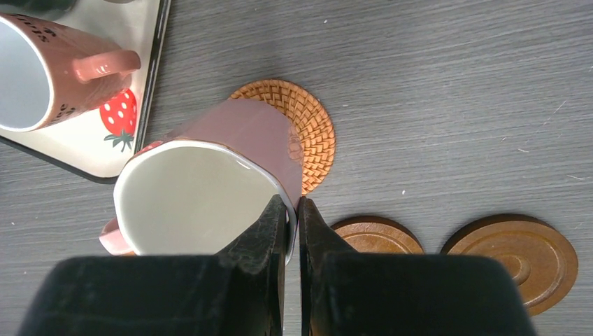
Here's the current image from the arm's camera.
how much behind the spot at (354, 309) is the spot at (56, 45) approximately 14.9 cm
how much behind the spot at (166, 181) is the spot at (543, 285) approximately 10.8 cm
How far is the spot at (119, 26) from me, looking through this camera? approximately 24.4 cm
The spot at (473, 164) — depth? approximately 24.5 cm
What depth would a depth sensor at the camera report for the spot at (488, 94)? approximately 22.5 cm
